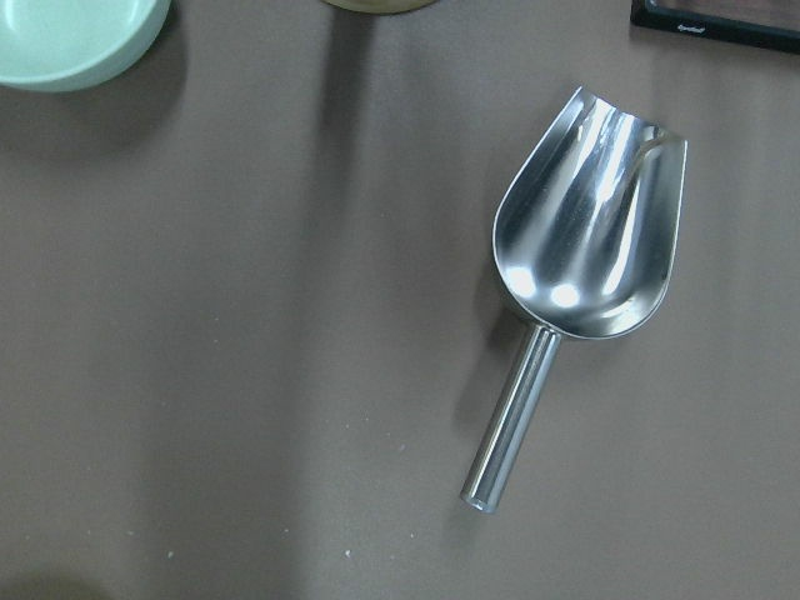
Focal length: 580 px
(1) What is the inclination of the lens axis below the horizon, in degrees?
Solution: 86 degrees
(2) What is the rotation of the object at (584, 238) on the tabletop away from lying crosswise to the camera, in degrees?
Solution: 67 degrees
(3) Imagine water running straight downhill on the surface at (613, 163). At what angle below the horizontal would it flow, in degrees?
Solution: 12 degrees
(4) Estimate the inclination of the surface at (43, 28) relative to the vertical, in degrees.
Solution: 84 degrees
